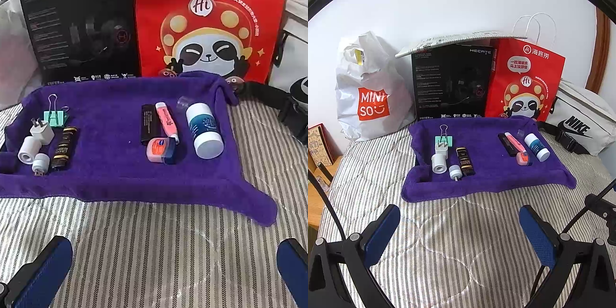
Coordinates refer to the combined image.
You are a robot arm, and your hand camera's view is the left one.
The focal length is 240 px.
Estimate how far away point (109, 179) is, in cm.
24.8
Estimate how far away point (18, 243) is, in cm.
23.7
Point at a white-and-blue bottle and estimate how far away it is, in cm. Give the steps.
Location: (203, 128)
Opposite edges: (192, 134), (217, 127)
Apparent span = √((217 - 192)² + (134 - 127)²) = 26 px
Real span ≈ 3.2 cm
Distance from the camera = focal length × real span / apparent span = 240 × 3.2 / 26 = 29.5 cm
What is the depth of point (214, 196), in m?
0.25
